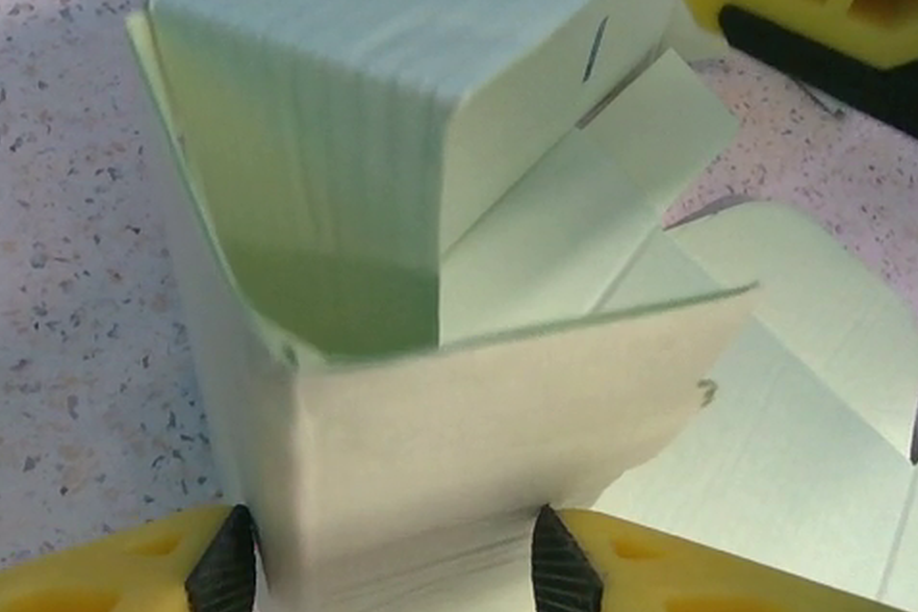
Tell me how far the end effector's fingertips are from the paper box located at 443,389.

about 3.9 cm

